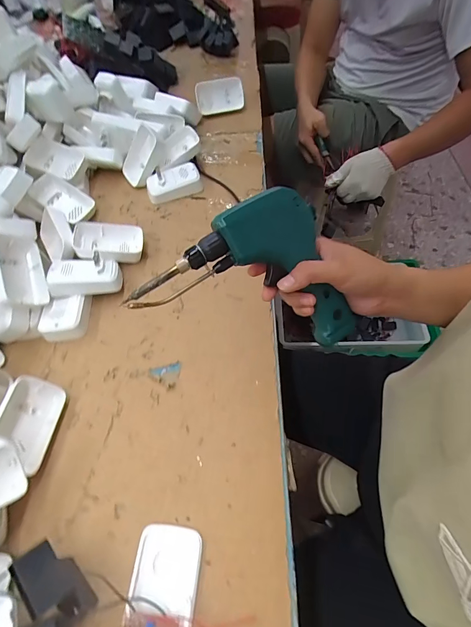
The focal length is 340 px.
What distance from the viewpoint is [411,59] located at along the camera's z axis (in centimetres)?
85.0

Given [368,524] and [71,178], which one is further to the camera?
[71,178]

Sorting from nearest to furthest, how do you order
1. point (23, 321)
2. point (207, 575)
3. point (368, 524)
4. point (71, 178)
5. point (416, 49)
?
point (207, 575)
point (23, 321)
point (368, 524)
point (71, 178)
point (416, 49)

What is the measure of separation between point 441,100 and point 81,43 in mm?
940

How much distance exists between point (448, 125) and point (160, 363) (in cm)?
84.2

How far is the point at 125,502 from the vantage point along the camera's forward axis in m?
0.35

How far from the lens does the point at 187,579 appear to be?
30.6 cm

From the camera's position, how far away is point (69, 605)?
294mm

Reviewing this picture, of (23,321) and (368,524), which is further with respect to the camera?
(368,524)

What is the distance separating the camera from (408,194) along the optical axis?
163.8cm

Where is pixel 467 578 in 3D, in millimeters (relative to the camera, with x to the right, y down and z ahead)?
(149, 171, 221)

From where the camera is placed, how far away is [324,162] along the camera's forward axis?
2.979ft

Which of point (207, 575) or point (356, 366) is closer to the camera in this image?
point (207, 575)

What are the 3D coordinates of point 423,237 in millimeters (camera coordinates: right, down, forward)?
(810, -328, 1485)

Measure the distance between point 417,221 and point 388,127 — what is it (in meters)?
0.69

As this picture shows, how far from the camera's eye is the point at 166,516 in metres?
0.34

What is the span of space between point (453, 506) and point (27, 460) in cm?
39.8

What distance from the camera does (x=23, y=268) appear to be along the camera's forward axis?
1.513 feet

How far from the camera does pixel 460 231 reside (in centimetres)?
152.0

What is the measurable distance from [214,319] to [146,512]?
231 mm

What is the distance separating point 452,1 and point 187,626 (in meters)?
1.17

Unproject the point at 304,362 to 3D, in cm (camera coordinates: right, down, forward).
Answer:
(12.3, 8.8, 61.5)

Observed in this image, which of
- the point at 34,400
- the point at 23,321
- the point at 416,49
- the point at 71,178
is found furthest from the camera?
the point at 416,49
